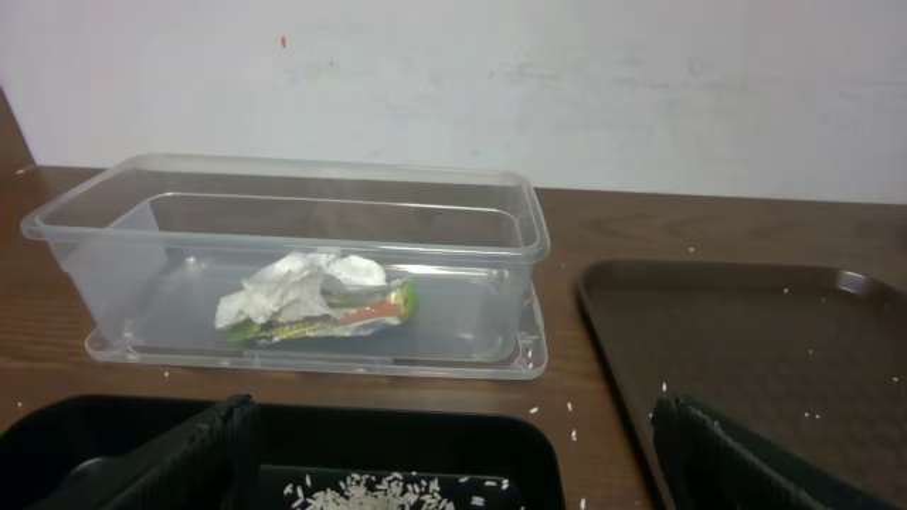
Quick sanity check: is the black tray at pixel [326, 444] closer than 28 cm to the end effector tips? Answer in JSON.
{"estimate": true}

